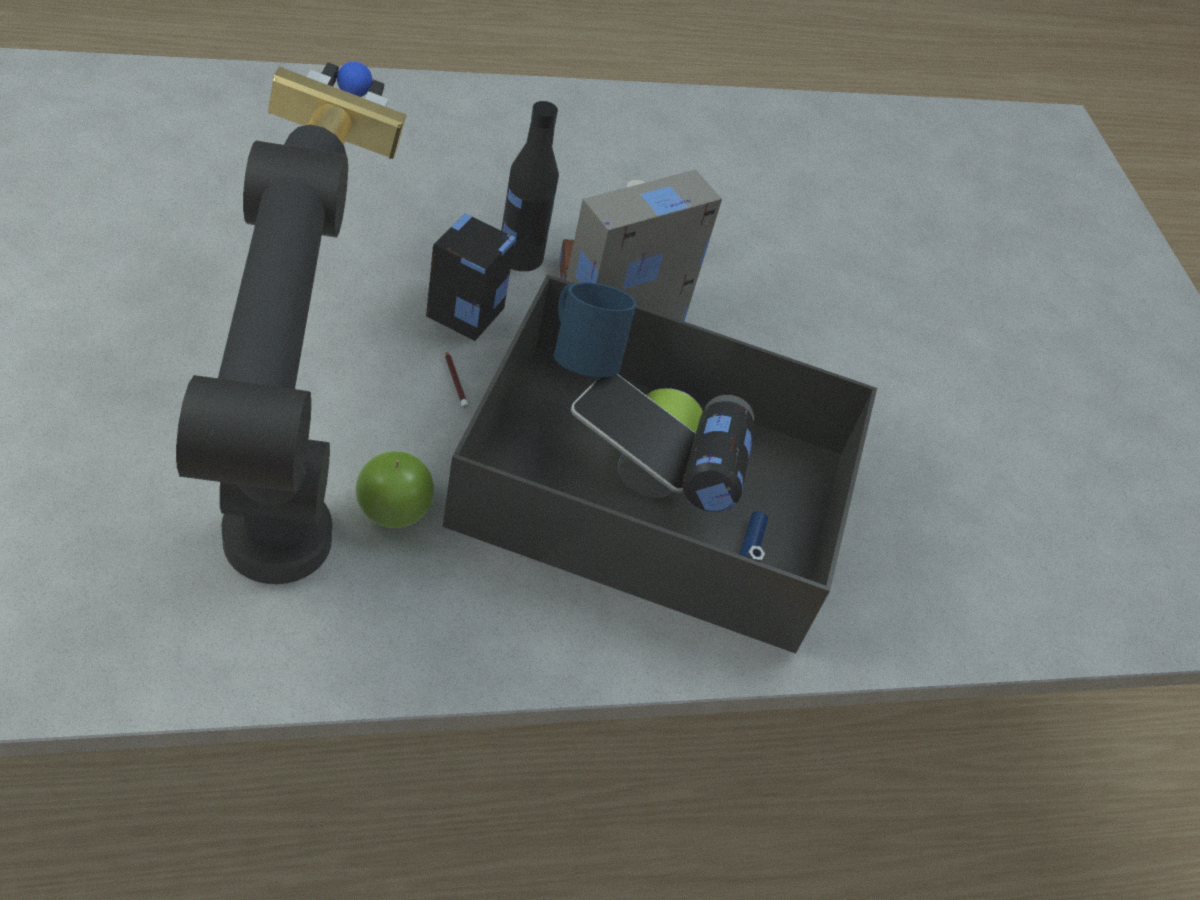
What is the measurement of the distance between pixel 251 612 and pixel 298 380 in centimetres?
31.5

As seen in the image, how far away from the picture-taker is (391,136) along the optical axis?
143.9cm

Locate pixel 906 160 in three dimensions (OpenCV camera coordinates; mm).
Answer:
(464, -438, 2000)

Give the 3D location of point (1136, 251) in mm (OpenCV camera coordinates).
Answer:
(793, -293, 1952)

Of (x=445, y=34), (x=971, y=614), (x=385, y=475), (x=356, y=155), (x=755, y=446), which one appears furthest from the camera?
(x=445, y=34)

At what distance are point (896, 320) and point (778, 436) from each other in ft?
0.97

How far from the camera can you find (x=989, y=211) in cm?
195.3

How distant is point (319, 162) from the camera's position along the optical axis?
1.31 meters

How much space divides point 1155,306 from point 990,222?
260 mm

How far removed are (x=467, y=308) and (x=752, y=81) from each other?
1924mm

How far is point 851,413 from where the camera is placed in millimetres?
1533

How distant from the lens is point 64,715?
1.21m

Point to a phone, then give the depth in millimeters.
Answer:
(637, 428), 1439 millimeters

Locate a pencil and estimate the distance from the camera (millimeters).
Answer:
(456, 380), 1549 millimeters

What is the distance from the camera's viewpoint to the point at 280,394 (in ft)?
3.46

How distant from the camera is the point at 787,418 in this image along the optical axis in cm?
156.9

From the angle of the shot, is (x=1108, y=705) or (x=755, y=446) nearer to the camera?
(x=755, y=446)

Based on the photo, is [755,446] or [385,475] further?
[755,446]

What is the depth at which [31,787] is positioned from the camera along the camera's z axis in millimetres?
1845
